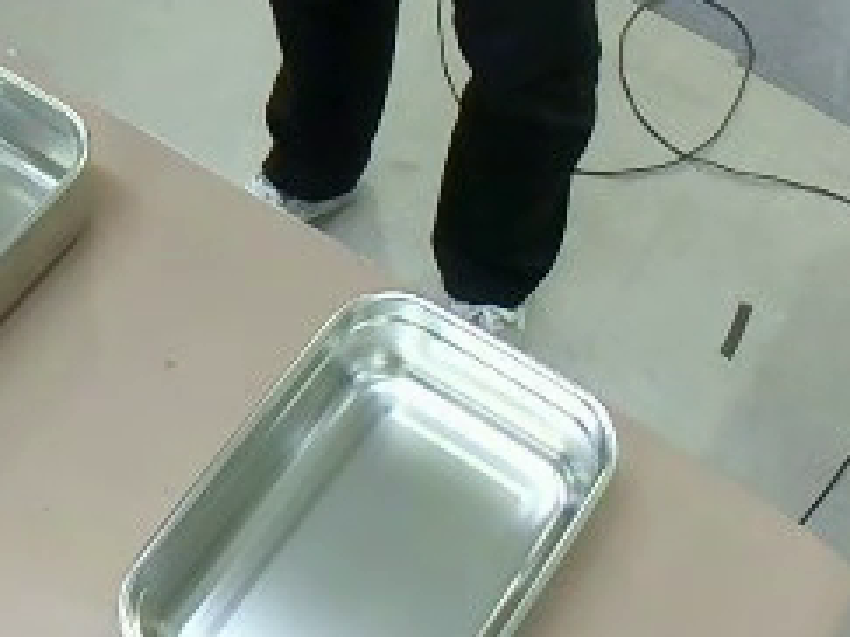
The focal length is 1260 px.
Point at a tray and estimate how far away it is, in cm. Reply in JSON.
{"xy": [351, 568], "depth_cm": 51.5}
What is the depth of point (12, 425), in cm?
55.0
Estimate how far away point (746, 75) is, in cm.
178.6
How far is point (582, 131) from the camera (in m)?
1.28
